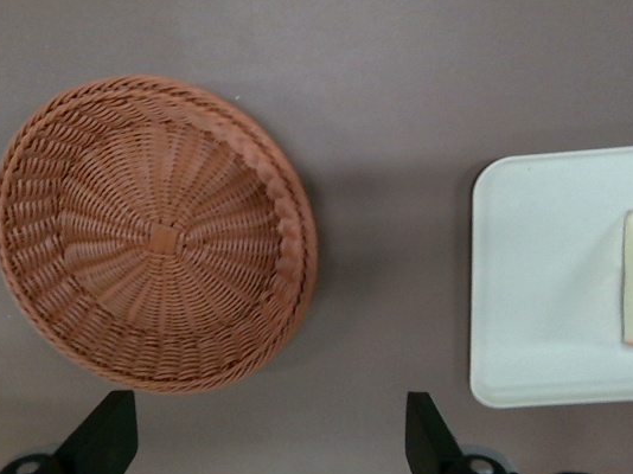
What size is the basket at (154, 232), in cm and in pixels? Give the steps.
Actual size ~ 28.7 cm
Opposite edges: (4, 158), (305, 309)
Size in the image = sqrt((305 - 4)**2 + (309 - 158)**2) = 337 px
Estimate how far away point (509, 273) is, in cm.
45.3
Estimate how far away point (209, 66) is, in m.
0.408
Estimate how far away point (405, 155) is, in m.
0.425
